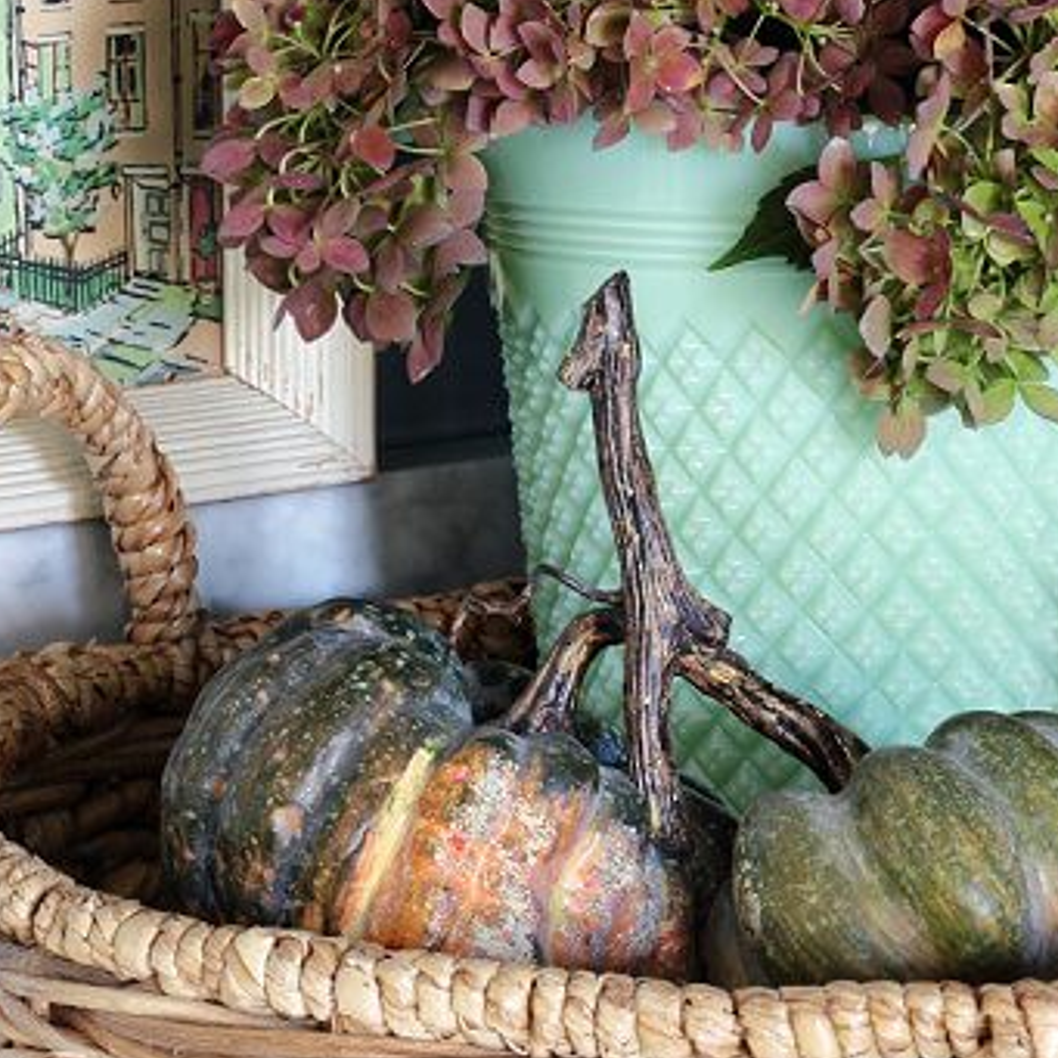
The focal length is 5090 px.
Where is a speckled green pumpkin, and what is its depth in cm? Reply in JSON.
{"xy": [417, 808], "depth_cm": 129.4}
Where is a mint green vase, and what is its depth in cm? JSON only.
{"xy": [820, 485], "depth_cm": 142.2}
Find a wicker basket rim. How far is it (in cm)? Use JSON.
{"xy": [864, 1022], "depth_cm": 118.7}
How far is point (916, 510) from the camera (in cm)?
142.3
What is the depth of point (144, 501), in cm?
149.6
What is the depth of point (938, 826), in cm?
127.4
